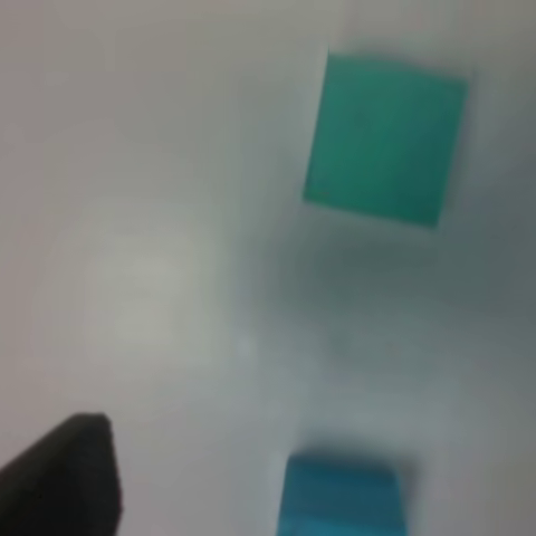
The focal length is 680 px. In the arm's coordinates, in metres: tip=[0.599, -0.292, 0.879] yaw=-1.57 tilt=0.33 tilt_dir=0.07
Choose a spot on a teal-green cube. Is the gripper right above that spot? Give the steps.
Teal-green cube: at (390, 116)
Where the gripper would land: (334, 327)
Offset right in the picture ≈ 0.015 m
Offset up in the picture ≈ 0.071 m
Picture right, in the arm's axes = (cos(yaw), sin(yaw)) = (cos(-1.57), sin(-1.57)) = (0.001, -1.000)
Picture up, in the arm's axes = (-sin(yaw), cos(yaw)) = (1.000, 0.001)
Move = offset right × picture right + offset up × picture up = 0.015 × (0.001, -1.000) + 0.071 × (1.000, 0.001) = (0.071, -0.015) m
Target = tip + move = (0.599, -0.292) + (0.071, -0.015) = (0.670, -0.307) m
Length of the move = √(0.071² + (-0.015)²) = 0.073 m
Lined up (within 0.02 m)? 0.073 ≥ 0.02, so no
